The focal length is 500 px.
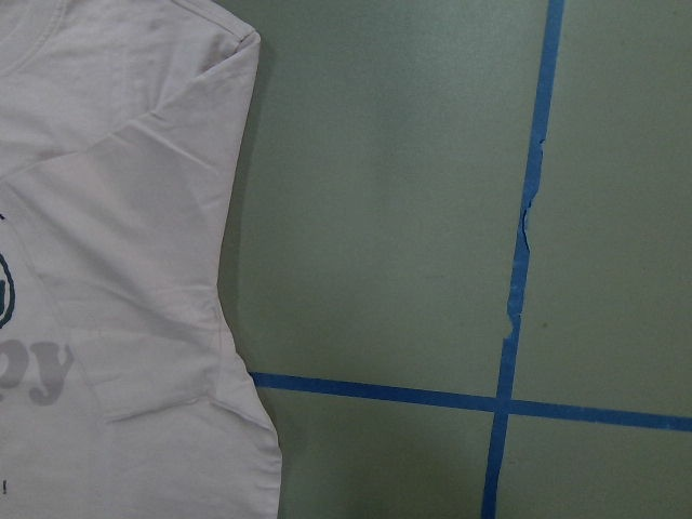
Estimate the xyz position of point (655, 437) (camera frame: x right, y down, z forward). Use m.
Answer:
(0.207, 0.120, 0.334)

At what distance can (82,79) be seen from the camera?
12.98 inches

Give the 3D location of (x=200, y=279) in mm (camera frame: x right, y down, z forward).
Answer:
(-96, 14, 328)

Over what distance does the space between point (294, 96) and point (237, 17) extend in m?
0.06

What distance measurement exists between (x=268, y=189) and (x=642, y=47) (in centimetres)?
26.0

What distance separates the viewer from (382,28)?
32.5 cm

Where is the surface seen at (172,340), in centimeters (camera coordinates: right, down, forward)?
(-11.6, 5.4, 33.1)

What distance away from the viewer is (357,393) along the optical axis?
33.6 centimetres

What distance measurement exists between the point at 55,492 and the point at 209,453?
0.11 m

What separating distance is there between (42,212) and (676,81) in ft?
1.39

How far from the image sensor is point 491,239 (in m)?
0.33

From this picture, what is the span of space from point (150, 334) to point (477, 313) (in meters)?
0.22

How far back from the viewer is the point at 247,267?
0.33 m

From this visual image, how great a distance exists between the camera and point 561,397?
33.4cm

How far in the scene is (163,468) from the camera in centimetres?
33.9

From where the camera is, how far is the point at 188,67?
0.33 m

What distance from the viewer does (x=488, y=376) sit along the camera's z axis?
33.4cm

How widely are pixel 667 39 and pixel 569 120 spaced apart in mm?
81
